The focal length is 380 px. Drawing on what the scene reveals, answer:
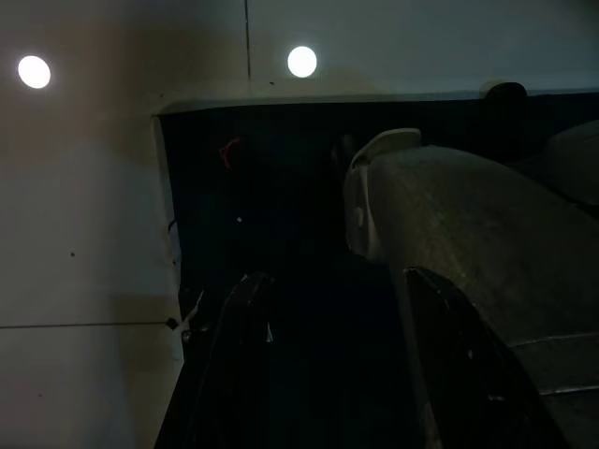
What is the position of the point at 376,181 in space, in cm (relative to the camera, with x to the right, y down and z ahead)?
(4.2, -2.4, 21.6)

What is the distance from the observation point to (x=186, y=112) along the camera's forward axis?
58.6cm

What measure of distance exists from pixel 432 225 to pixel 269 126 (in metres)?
0.485

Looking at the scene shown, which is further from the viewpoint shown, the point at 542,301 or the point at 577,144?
the point at 577,144

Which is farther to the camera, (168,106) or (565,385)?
(168,106)

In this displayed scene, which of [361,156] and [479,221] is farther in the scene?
[361,156]

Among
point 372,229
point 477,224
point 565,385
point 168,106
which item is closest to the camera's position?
point 565,385

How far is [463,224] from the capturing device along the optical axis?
0.434ft

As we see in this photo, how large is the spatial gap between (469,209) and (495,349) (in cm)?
7.4

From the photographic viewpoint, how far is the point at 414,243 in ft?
0.476

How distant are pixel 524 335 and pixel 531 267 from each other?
0.076 feet

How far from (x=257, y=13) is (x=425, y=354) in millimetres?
593

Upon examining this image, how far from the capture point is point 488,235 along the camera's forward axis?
0.413 feet

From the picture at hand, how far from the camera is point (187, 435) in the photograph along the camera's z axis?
6.0 centimetres

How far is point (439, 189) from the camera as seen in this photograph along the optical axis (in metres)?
0.155

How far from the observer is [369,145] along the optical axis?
0.889 feet

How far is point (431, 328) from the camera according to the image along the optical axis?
0.093 metres

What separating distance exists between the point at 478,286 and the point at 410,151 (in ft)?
0.399

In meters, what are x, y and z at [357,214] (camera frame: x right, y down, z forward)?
(0.037, -0.006, 0.254)

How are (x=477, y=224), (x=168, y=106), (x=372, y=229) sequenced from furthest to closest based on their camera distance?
(x=168, y=106) → (x=372, y=229) → (x=477, y=224)

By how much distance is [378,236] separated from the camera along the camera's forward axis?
0.751ft

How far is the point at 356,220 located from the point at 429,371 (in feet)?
0.550

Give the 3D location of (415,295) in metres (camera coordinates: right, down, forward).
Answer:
(0.030, 0.019, 0.103)
